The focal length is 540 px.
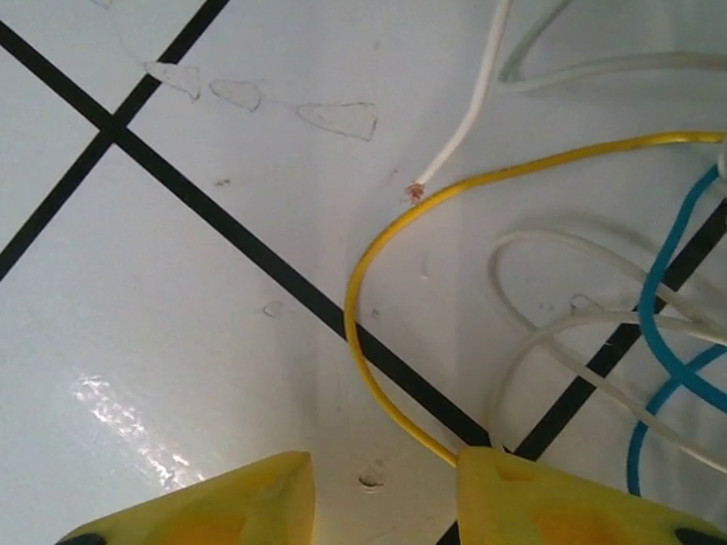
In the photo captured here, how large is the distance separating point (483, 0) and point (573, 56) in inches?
0.78

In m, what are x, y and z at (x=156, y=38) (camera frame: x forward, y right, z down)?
(0.107, -0.041, -0.046)

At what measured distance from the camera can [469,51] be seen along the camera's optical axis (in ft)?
0.33

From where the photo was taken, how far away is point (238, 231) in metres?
0.10

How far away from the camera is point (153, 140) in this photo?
0.11m

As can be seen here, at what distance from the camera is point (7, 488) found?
104 mm

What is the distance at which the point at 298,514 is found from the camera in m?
0.08

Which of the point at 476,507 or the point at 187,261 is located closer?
the point at 476,507

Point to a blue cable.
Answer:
(648, 303)

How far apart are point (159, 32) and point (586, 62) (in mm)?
82

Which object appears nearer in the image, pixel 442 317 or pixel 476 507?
pixel 476 507

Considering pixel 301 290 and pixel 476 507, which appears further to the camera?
pixel 301 290

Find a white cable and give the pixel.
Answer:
[481,82]

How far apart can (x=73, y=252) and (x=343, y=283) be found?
2.12 inches

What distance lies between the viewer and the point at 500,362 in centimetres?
9.6

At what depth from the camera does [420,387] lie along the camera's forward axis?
0.319 ft

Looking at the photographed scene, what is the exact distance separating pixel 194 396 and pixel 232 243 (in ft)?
0.10

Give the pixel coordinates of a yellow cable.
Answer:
(353, 287)

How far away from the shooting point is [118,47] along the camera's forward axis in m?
0.11

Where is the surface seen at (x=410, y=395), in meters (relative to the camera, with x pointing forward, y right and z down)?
(0.097, 0.009, 0.022)
